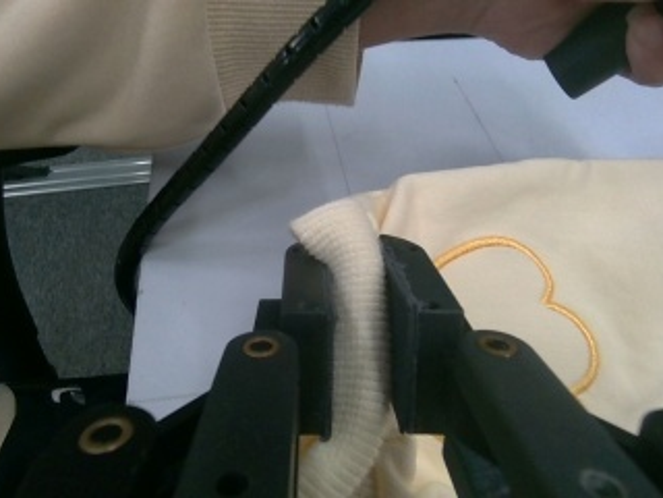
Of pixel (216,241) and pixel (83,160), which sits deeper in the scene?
pixel (83,160)

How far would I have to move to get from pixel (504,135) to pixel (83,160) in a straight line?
1147 millimeters

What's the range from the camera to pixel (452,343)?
76 millimeters

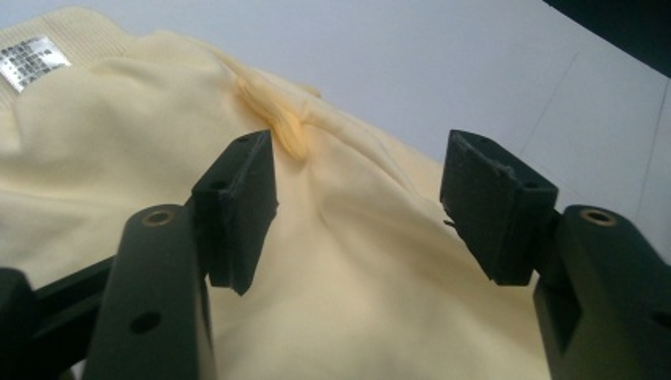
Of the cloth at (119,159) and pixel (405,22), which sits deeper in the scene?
pixel (405,22)

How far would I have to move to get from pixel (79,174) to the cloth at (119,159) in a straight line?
15 millimeters

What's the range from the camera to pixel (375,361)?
146 millimeters

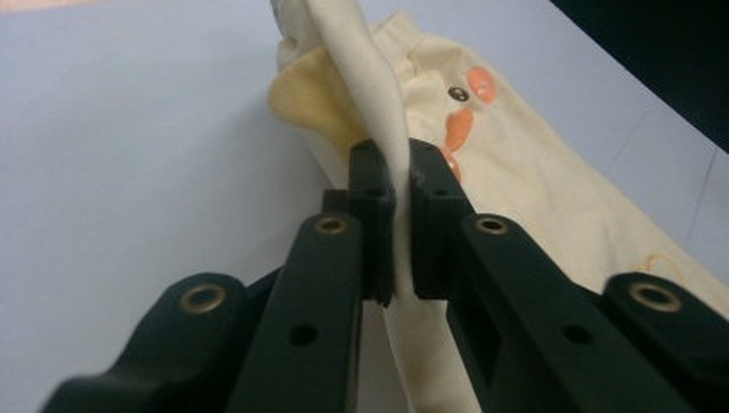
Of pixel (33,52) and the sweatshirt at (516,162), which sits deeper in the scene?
the sweatshirt at (516,162)

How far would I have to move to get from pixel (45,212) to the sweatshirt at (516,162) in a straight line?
279 millimeters

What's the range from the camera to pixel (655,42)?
471 millimeters

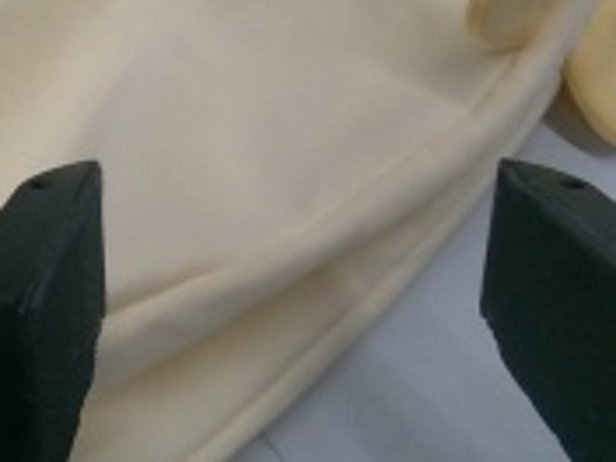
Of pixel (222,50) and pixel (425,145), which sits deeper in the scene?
pixel (222,50)

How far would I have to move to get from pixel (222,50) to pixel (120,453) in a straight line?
93 millimeters

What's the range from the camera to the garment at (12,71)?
165 millimeters

